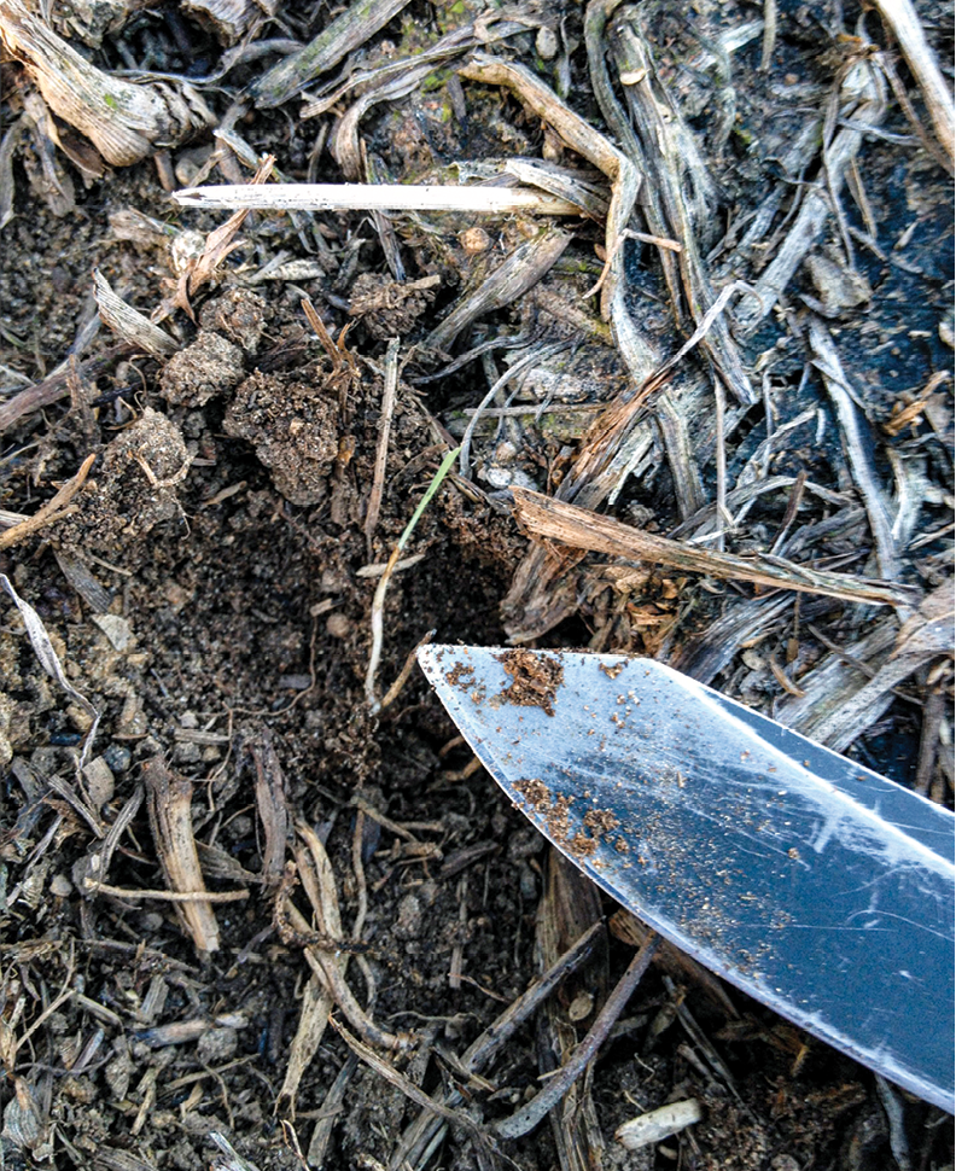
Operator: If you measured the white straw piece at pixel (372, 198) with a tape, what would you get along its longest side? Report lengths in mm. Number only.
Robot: 61
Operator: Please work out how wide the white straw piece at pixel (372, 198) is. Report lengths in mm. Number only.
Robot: 4
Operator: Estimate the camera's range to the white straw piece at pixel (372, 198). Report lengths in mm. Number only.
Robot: 163
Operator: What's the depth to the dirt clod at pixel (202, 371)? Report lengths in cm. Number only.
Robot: 16.0
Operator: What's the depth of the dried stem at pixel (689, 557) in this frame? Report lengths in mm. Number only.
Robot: 156
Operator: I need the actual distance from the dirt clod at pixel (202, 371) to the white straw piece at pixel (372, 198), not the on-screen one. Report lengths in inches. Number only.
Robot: 1.4
